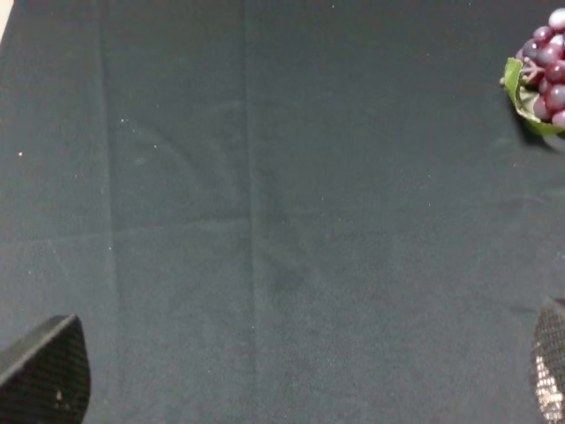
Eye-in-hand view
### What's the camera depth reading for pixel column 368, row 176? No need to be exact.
~414 mm.

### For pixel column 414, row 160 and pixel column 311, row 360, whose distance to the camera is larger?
Pixel column 414, row 160.

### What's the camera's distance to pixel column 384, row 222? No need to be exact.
~393 mm.

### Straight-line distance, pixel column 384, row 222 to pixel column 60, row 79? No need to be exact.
~308 mm.

